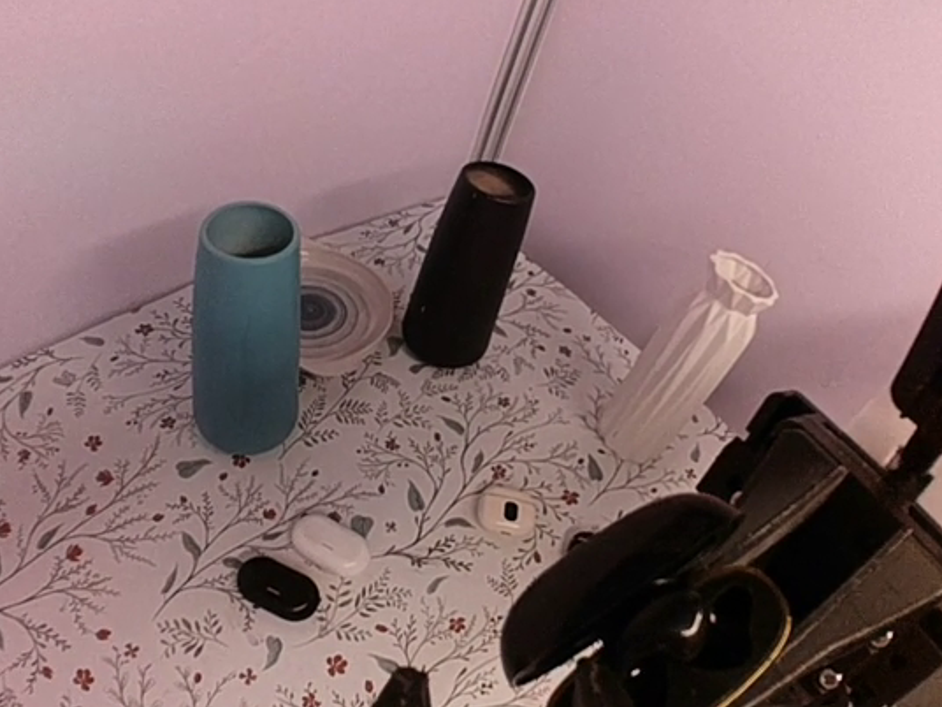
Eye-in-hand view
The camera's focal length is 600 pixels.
If you nudge a selection box from the black vase seen at [477, 240] to the white ribbed vase seen at [688, 357] on this image using arrow keys, do you press right or left?
1. left
2. right
-> 2
Is there more horizontal room between the teal vase seen at [246, 271] and the right edge of the photo than between it and the left edge?
1. no
2. yes
-> 2
To push the black vase seen at [477, 240] closer to the teal vase seen at [246, 271], which way in the camera image should the gripper shove it, right or left?
1. right
2. left
-> 2
Suppose the black vase seen at [477, 240] were placed in the teal vase seen at [246, 271]'s spot. Would it appear smaller in the camera image than it does now?
1. no
2. yes
-> 1
Towing the black vase seen at [477, 240] and the teal vase seen at [246, 271] away from the lens together, is the black vase seen at [477, 240] the trailing one?
1. no
2. yes
-> 1
